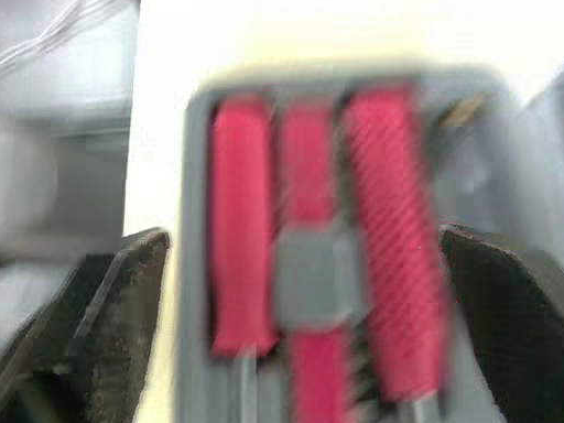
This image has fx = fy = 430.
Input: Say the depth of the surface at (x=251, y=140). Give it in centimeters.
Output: 14.8
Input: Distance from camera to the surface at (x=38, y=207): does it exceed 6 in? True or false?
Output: true
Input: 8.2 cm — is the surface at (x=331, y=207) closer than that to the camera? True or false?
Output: false
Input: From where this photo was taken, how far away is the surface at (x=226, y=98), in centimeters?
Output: 15.6
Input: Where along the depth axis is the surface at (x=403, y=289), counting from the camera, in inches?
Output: 5.3
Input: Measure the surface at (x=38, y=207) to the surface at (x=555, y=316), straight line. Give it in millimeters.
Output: 263
